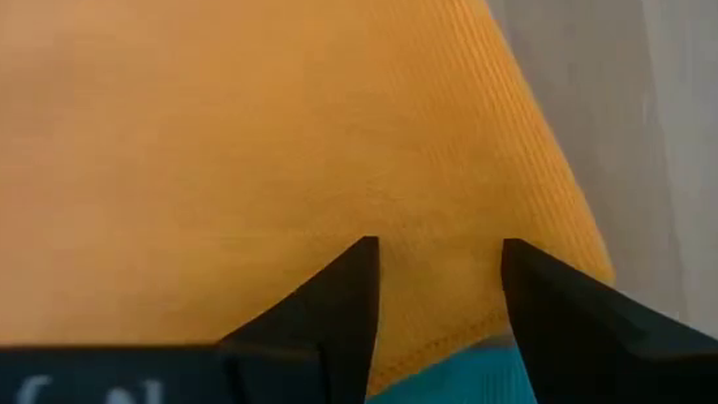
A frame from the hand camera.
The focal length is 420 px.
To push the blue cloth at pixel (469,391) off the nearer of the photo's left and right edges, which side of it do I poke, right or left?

Left.

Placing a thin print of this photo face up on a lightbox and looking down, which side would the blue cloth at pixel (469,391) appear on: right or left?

Right.

